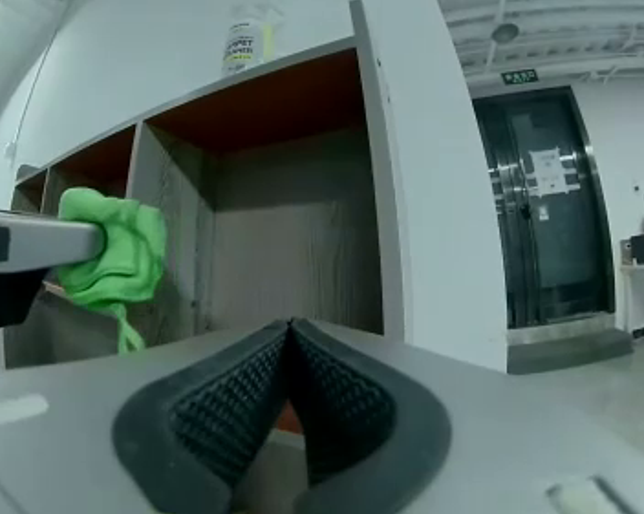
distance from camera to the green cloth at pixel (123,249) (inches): 6.4
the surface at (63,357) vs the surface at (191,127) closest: surface at (191,127)
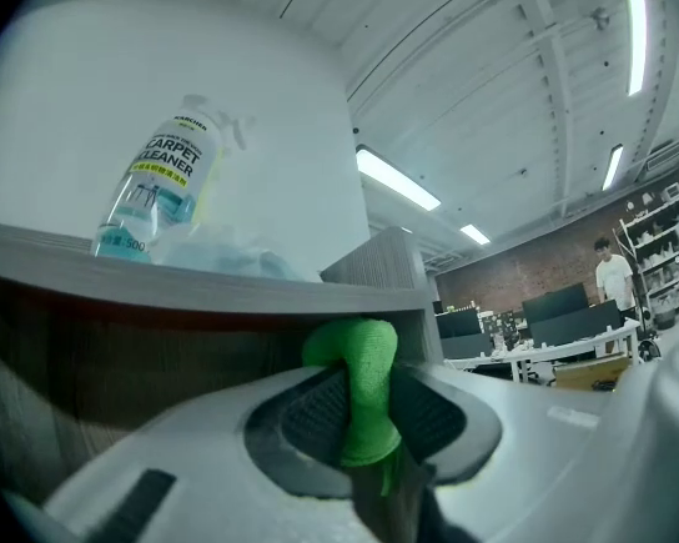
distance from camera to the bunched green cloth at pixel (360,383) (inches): 3.4
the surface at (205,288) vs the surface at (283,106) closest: surface at (205,288)
